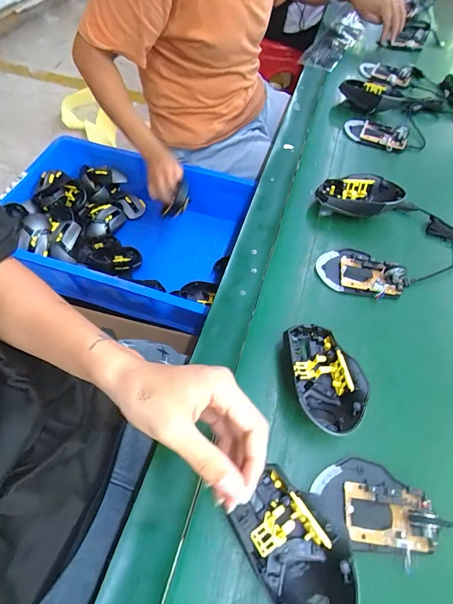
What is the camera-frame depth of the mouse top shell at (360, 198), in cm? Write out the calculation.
Edge pixels: (314, 195), (405, 195)
Physical size across the view ≈ 13.4 cm
Size in pixels = 405 - 314 = 91 px
Focal length ≈ 330 px
Distance from the camera = focal length * physical size / size in pixels = 330 * 13.4 / 91 = 48.6 cm
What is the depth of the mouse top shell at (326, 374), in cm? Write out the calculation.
Edge pixels: (317, 325), (340, 436)
Physical size across the view ≈ 11.6 cm
Size in pixels = sqrt((340 - 317)^2 + (436 - 325)^2) = 113 px
Distance from the camera = focal length * physical size / size in pixels = 330 * 11.6 / 113 = 33.9 cm
